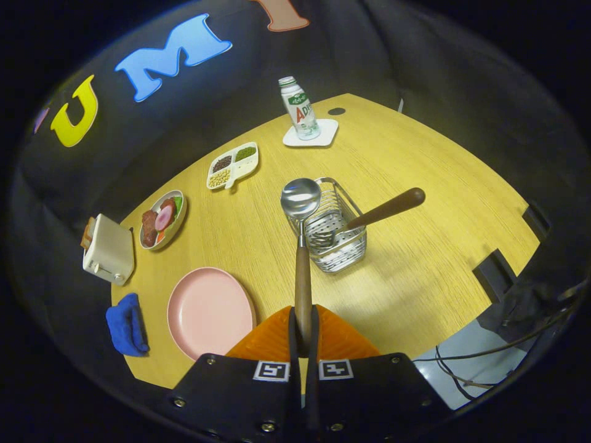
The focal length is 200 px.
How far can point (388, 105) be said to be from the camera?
2.051 ft

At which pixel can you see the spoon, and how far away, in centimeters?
(302, 247), 17.4 centimeters

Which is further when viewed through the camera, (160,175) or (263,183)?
(160,175)

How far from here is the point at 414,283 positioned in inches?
8.58

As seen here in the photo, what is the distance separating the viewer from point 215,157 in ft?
2.087

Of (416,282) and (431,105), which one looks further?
(431,105)

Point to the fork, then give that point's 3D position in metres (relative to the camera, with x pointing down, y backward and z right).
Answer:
(365,218), at (-0.003, -0.165, 0.060)

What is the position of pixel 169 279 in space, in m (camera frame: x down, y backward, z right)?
(0.150, -0.384, -0.294)

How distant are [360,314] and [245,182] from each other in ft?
1.340

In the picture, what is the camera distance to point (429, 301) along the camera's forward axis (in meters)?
0.194

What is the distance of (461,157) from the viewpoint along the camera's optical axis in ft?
0.966

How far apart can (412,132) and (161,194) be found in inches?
33.58

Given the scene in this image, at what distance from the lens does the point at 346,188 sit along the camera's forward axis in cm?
35.1

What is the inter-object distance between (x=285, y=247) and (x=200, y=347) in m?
0.263

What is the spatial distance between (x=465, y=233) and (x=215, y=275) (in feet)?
1.376

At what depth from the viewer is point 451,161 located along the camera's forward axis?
0.299 metres

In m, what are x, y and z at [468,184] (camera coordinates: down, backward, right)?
(-0.083, -0.261, 0.311)

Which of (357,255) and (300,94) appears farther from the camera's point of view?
(300,94)

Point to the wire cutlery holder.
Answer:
[338, 231]

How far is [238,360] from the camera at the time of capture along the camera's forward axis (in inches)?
2.55

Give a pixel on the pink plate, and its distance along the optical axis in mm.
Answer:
[210, 311], 297 mm
